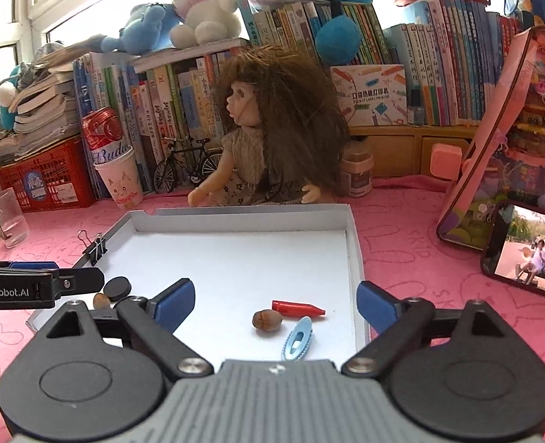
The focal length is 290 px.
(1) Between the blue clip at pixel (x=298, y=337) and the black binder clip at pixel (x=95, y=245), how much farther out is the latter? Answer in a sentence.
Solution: The depth gap between the blue clip at pixel (x=298, y=337) and the farther black binder clip at pixel (x=95, y=245) is 96 mm.
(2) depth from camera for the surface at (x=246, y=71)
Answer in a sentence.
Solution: The z-distance from the camera to the surface at (x=246, y=71) is 305 mm.
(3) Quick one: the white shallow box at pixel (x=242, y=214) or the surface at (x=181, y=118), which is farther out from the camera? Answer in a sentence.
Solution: Between the surface at (x=181, y=118) and the white shallow box at pixel (x=242, y=214), the object deeper in the scene is the surface at (x=181, y=118).
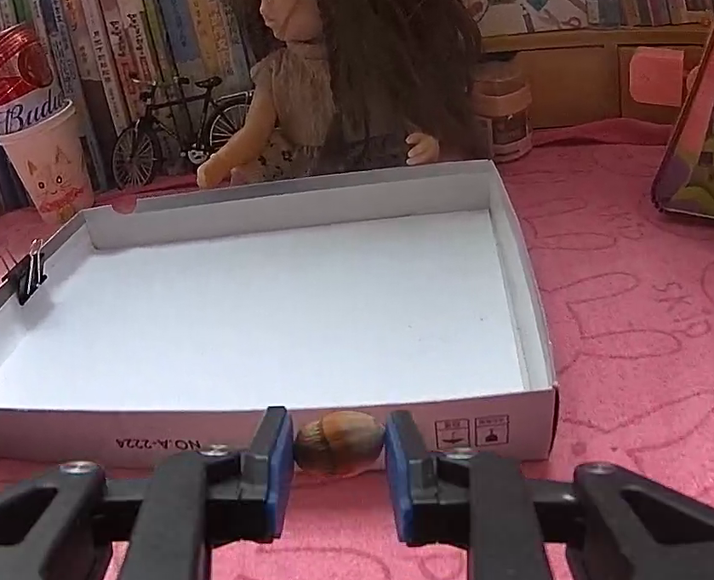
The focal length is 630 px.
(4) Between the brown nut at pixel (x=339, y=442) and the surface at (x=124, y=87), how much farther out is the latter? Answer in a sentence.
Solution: The depth gap between the brown nut at pixel (x=339, y=442) and the farther surface at (x=124, y=87) is 429 mm.
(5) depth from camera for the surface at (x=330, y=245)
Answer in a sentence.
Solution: The z-distance from the camera to the surface at (x=330, y=245) is 403 mm.
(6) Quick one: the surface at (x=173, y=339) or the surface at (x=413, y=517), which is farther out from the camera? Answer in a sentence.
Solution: Between the surface at (x=413, y=517) and the surface at (x=173, y=339), the object deeper in the scene is the surface at (x=173, y=339).
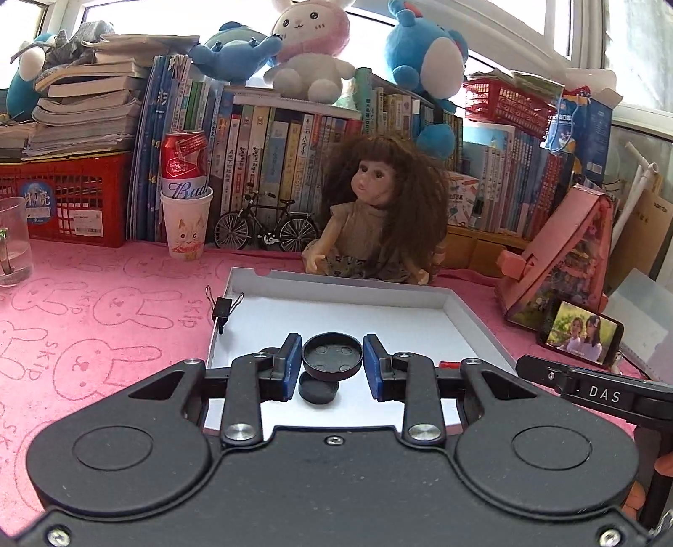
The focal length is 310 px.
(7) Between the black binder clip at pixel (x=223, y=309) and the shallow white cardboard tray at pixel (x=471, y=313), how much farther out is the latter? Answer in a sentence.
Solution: The depth gap between the black binder clip at pixel (x=223, y=309) and the farther shallow white cardboard tray at pixel (x=471, y=313) is 99 mm.
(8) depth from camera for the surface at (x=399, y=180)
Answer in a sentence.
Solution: The z-distance from the camera to the surface at (x=399, y=180) is 402 mm.
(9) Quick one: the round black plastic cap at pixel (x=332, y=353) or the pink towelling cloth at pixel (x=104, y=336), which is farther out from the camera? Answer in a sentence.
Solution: Between the pink towelling cloth at pixel (x=104, y=336) and the round black plastic cap at pixel (x=332, y=353), the object deeper in the scene is the pink towelling cloth.
